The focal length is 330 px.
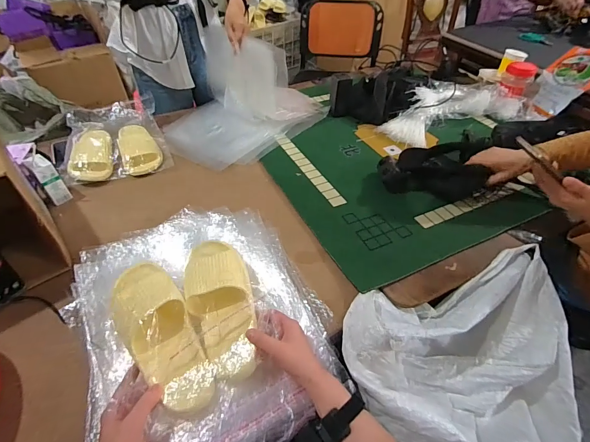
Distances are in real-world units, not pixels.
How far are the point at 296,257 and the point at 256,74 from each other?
1.898 feet

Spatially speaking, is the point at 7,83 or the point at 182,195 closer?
the point at 182,195

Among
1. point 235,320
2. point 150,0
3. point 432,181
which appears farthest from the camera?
point 150,0

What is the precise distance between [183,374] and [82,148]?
27.69 inches

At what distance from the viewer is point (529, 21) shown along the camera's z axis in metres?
1.673

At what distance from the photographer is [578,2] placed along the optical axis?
1.573 meters

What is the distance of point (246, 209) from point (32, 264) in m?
0.486

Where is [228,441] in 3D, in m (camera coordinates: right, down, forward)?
(-0.094, 0.311, 0.461)

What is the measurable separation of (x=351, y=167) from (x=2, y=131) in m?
1.121

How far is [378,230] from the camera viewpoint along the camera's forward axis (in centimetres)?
74.4

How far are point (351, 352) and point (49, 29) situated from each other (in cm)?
256.9

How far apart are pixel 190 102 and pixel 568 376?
4.638ft

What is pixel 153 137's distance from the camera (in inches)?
39.60

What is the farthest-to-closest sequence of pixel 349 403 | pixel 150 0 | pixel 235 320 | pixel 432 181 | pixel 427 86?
pixel 427 86 → pixel 150 0 → pixel 432 181 → pixel 235 320 → pixel 349 403

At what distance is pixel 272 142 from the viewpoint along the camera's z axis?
1.008 meters

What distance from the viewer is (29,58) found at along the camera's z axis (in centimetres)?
199.2

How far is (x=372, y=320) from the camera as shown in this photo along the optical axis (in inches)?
21.84

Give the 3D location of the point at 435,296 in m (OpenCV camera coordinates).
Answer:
(0.270, 0.146, 0.632)

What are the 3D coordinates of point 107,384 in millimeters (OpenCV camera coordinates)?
(-288, 252, 503)

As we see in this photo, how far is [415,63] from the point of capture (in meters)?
1.482

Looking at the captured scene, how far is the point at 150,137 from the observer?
1.000m

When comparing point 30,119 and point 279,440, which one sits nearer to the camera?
point 279,440
